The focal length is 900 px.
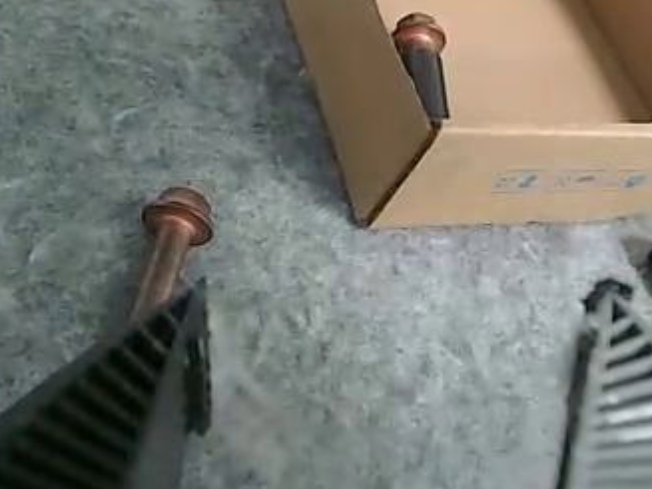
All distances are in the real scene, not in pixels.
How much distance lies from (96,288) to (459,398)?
4.25 inches

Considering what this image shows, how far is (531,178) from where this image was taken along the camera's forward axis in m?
0.283

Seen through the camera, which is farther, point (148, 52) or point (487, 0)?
point (487, 0)

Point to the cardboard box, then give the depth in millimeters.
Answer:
(587,178), 293 millimeters

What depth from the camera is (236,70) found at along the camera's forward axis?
0.303m

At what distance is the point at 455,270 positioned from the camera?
0.292m

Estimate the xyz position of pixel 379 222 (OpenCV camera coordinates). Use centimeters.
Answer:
(1.7, -0.7, 28.4)

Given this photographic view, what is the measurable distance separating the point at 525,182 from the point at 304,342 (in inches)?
3.44

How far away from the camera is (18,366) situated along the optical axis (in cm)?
22.2

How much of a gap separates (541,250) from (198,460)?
0.468ft

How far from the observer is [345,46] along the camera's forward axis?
0.287 m

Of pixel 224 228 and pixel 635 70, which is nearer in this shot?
pixel 224 228

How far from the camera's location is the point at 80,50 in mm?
283

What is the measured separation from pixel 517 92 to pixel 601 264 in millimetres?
75

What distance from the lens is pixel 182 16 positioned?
308mm

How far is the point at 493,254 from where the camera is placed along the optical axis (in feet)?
0.989

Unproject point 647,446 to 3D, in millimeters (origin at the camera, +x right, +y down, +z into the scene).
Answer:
(33, 21, 99)

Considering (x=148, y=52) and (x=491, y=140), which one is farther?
(x=148, y=52)

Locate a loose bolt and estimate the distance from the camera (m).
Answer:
(170,250), 0.244 m
